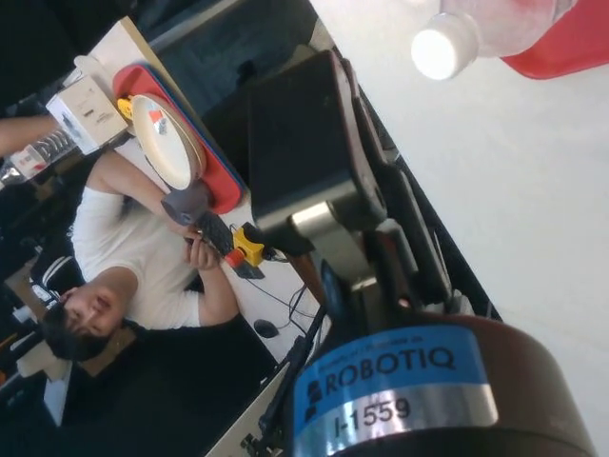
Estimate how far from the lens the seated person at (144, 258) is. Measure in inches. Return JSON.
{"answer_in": 75.0}

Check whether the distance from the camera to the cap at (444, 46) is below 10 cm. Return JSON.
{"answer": false}

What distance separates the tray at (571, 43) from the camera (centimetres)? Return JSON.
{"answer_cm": 50.4}

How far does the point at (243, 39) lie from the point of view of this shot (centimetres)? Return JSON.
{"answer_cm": 223.3}

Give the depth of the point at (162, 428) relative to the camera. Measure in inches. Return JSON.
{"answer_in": 120.7}

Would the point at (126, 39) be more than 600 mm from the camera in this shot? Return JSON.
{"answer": true}

